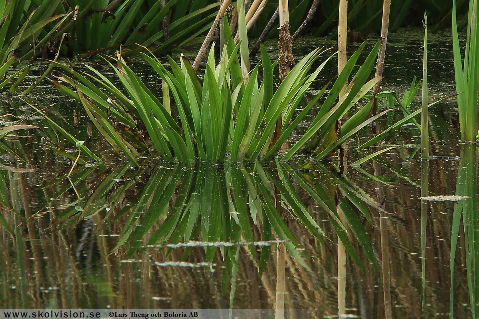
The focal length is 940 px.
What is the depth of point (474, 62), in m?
1.606
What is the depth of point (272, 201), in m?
1.387
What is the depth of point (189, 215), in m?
1.323
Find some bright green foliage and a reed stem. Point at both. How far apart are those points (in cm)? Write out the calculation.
Bright green foliage: at (218, 107), depth ≈ 149.9 cm
Reed stem: at (424, 99), depth ≈ 155.7 cm
Difference across the image ≈ 34.1 cm
Depth difference = 155.7 - 149.9 = 5.8 cm
Distance = √(difference across the image² + depth difference²) = √(34.1² + 5.8²) = 34.6 cm
